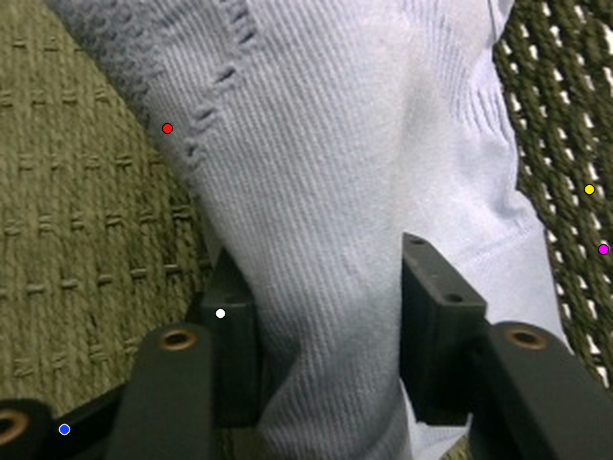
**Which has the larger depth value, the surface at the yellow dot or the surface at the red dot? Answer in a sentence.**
The more distant is the surface at the yellow dot.

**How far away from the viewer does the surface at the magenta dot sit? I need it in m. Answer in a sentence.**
Its depth is about 0.179 metres.

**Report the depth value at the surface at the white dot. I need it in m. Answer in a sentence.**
The camera is 0.075 metres from the surface at the white dot.

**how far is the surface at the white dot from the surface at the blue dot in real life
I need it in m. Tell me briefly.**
About 0.028 metres, straight-line.

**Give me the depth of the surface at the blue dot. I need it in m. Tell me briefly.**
About 0.060 metres from the camera.

